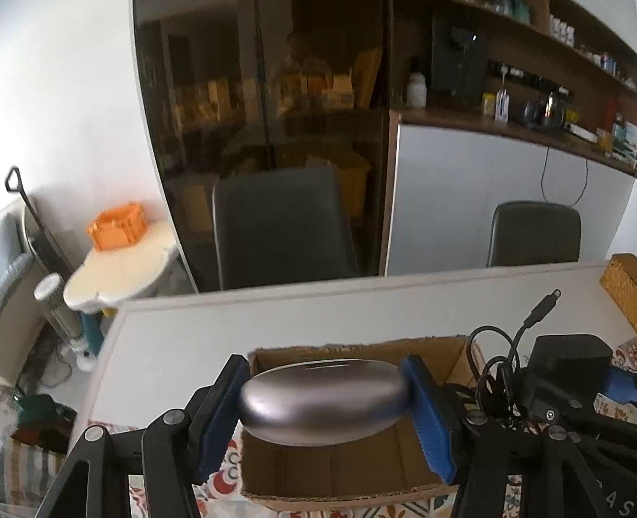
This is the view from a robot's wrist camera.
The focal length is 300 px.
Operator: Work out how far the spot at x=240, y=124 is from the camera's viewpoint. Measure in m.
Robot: 0.944 metres, roughly.
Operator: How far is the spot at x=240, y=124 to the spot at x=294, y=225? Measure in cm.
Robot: ~44.4 centimetres
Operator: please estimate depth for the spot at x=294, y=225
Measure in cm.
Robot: That's 84.8 centimetres.
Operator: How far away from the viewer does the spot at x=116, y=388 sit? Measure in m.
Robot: 0.390 metres.
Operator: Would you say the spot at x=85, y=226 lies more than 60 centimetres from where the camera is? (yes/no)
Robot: yes
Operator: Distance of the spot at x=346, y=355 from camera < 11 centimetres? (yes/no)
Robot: no
